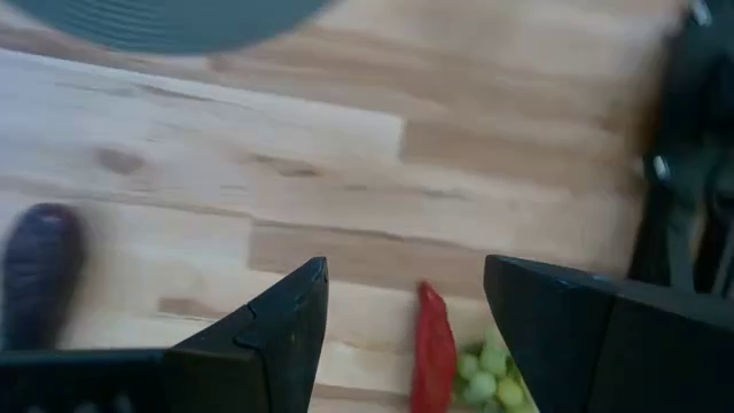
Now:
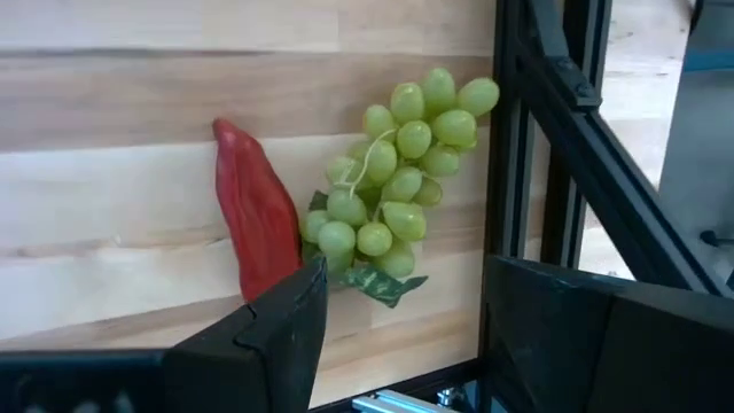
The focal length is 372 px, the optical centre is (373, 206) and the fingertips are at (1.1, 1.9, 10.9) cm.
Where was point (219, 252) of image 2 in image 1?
[397, 362]
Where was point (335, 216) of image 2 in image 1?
[485, 366]
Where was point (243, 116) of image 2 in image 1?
[439, 281]
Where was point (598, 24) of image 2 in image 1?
out of view
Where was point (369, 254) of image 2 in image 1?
[504, 401]
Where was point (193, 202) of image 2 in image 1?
[392, 326]
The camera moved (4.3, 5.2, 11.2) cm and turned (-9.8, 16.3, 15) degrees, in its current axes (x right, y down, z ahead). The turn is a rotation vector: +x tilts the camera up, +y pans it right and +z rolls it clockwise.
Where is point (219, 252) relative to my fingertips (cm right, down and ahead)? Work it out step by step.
Same point in image 1: (397, 362)
Lens distortion: small
Corrected for the turn = (397, 362) rotated by (9.8, -16.3, -15) degrees = (323, 295)
Parallax in x = 323 - 219 = 104 px
Pixels from centre = 323 - 373 = -50 px
Depth = (focal length × move right - pixels from centre × move ahead) / parallax = (372 × 4.3 - (-50) × 11.2) / 104 = (1599.6 - (-560)) / 104 = 2159.6 / 104 = 20.8 cm
Right of the camera = (x - centre x) × depth / focal length = (219 - 373) × 20.8 / 372 = -8.6 cm
Down from the camera = (y - centre y) × depth / focal length = (252 - 206) × 20.8 / 372 = 2.6 cm
Offset = (right, down, depth) - fingertips = (-8.6, 2.6, 20.8) - (1.1, 1.9, 10.9) = (-9.7, 0.7, 9.9) cm
Between the fingers? no
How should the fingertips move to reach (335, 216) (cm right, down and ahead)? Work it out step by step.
Same point in image 1: (485, 366)
Lens distortion: small
Corrected for the turn = (485, 366) rotated by (9.8, -16.3, -15) degrees = (400, 272)
Parallax in x = 400 - 335 = 65 px
Pixels from centre = 400 - 373 = 27 px
Depth = (focal length × move right - pixels from centre × move ahead) / parallax = (372 × 4.3 - 27 × 11.2) / 65 = (1599.6 - 302.4) / 65 = 1297.2 / 65 = 20.0 cm
Right of the camera = (x - centre x) × depth / focal length = (335 - 373) × 20.0 / 372 = -2.0 cm
Down from the camera = (y - centre y) × depth / focal length = (216 - 206) × 20.0 / 372 = 0.5 cm
Offset = (right, down, depth) - fingertips = (-2.0, 0.5, 20.0) - (1.1, 1.9, 10.9) = (-3.1, -1.4, 9.1) cm
Between the fingers? no
